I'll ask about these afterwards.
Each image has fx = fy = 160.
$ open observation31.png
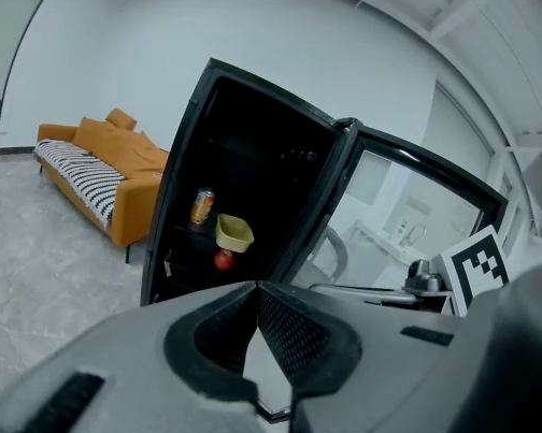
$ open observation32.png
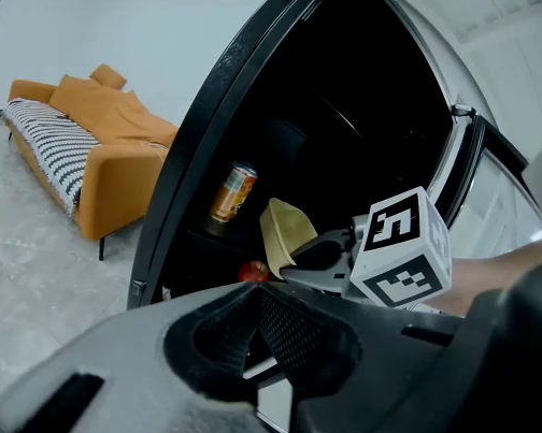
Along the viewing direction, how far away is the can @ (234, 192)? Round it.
about 28 cm
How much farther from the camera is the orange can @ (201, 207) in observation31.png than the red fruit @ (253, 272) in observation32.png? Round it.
12 cm
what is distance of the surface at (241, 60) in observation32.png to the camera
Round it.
about 9 cm
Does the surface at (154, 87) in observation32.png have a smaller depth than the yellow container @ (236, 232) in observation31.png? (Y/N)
N
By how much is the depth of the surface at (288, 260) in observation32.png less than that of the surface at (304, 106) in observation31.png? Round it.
7 cm
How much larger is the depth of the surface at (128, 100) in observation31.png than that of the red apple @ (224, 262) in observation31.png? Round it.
about 41 cm
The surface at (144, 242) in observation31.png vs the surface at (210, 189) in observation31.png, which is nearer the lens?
the surface at (210, 189) in observation31.png
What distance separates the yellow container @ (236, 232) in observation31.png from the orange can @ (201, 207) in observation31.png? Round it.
about 15 cm
